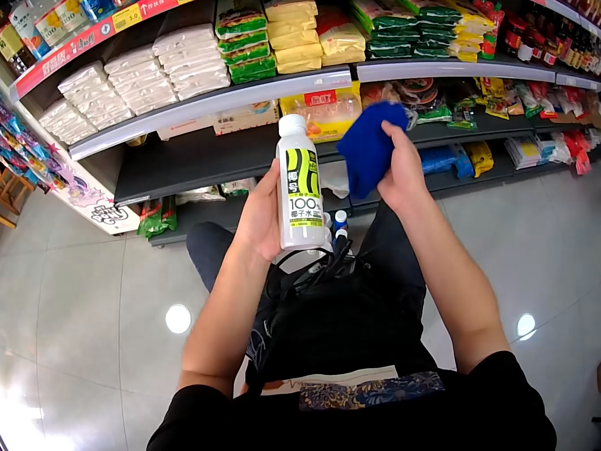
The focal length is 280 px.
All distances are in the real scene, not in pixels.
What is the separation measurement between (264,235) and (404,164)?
8.02 inches

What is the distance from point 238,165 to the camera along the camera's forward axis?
1.03 meters

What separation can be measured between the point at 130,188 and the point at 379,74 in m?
1.06

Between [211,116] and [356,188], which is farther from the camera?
[211,116]

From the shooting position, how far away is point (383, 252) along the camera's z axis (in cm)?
58.4

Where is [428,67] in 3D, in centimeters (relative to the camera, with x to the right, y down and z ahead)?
(35.2, -40.5, 58.9)

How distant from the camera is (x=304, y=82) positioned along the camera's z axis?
60.6cm

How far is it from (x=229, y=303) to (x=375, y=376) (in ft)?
0.67

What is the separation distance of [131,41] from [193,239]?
0.56 m

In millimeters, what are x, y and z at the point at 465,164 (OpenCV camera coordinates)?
(700, -239, 991)

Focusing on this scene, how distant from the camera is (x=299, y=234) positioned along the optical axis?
331 millimetres

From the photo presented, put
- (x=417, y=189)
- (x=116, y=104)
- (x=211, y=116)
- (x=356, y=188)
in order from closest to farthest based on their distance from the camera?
1. (x=417, y=189)
2. (x=356, y=188)
3. (x=116, y=104)
4. (x=211, y=116)

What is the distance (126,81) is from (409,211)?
26.08 inches

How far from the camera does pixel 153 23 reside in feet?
1.63

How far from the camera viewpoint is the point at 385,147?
37.8cm

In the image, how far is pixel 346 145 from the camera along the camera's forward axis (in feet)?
1.39

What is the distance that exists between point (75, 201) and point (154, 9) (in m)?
0.91

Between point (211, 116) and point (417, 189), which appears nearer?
point (417, 189)

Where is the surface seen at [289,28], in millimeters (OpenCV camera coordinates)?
(-12, -421, 484)

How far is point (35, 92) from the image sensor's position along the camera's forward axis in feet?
1.44

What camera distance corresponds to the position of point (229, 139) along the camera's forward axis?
3.166 ft

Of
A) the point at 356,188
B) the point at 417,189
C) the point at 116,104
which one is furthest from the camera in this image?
the point at 116,104
